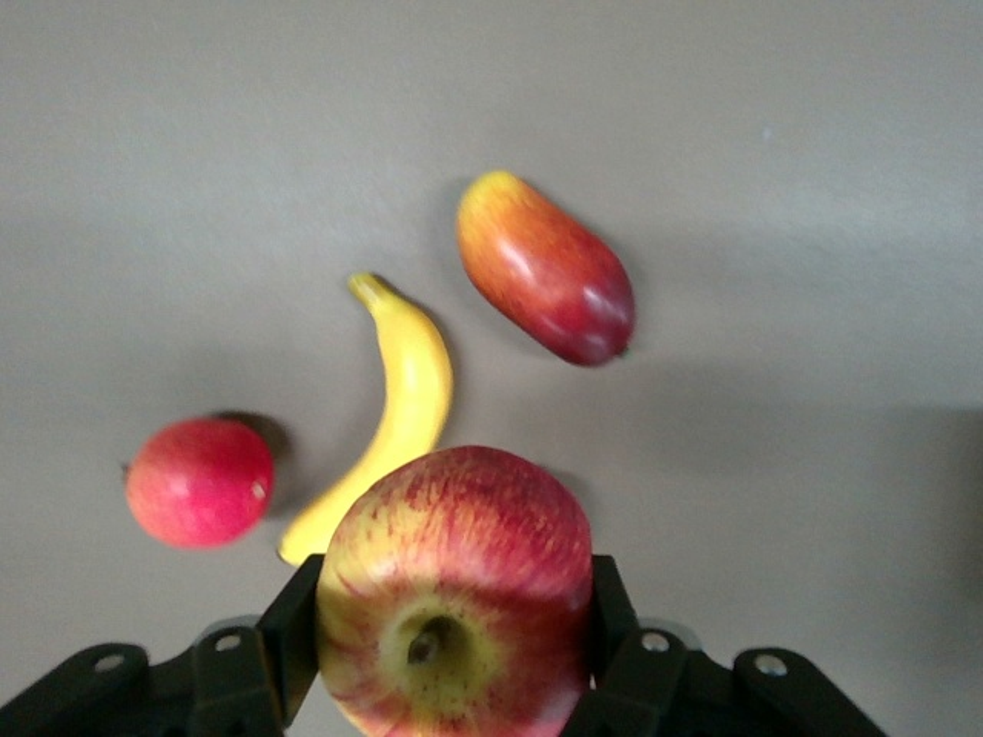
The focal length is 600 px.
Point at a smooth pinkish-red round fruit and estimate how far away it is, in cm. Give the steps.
Location: (200, 479)
Edges: (199, 418), (199, 547)
Size in the image = 547 − 418 = 129 px
Actual size ≈ 7.4 cm
Distance from the camera = focal length × actual size ÷ size in the image = 600 × 7.4 ÷ 129 = 34.4 cm
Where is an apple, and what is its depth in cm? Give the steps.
Location: (455, 582)
Edges: (318, 591), (590, 591)
Size in the image = 590 − 318 = 272 px
Actual size ≈ 6.1 cm
Distance from the camera = focal length × actual size ÷ size in the image = 600 × 6.1 ÷ 272 = 13.5 cm
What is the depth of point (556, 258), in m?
0.302
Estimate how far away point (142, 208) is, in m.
0.357
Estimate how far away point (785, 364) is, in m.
0.366
